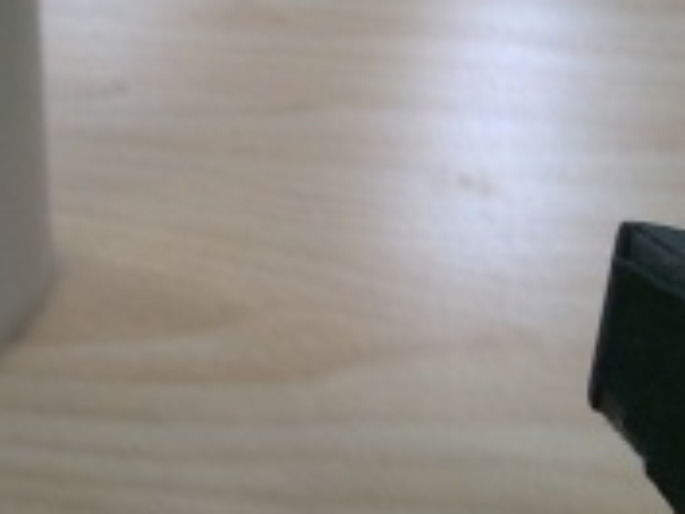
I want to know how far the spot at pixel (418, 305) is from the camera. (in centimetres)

Its depth is about 21.5 cm.

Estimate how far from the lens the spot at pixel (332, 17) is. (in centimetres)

I'd estimate 33.2 cm.

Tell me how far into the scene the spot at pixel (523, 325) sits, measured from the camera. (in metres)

0.213 m.

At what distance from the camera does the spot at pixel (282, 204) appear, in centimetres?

The spot at pixel (282, 204) sits about 24.0 cm away.

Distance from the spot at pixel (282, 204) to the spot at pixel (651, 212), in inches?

approx 3.8 in

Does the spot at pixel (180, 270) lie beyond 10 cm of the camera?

yes

